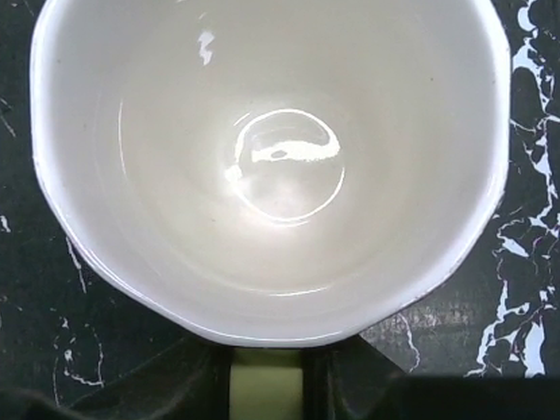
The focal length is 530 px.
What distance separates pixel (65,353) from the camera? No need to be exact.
about 22 centimetres
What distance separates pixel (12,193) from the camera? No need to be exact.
about 22 centimetres
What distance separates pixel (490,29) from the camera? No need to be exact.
about 10 centimetres
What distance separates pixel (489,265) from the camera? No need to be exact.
about 22 centimetres
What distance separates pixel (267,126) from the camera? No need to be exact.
about 15 centimetres
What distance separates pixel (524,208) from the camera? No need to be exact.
about 22 centimetres
